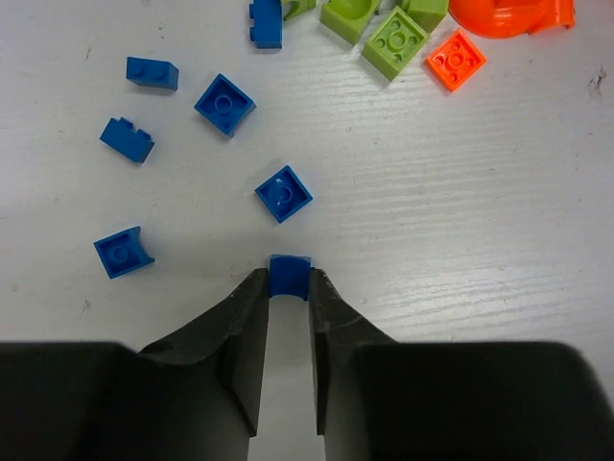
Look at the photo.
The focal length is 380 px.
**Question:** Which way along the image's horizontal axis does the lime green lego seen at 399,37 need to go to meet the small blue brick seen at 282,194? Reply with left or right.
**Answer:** Left.

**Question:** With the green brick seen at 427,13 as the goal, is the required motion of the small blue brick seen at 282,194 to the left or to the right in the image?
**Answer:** Right.

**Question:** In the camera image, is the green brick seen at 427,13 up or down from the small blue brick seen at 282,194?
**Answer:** Up.

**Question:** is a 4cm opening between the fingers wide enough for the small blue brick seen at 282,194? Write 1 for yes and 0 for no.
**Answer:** 1

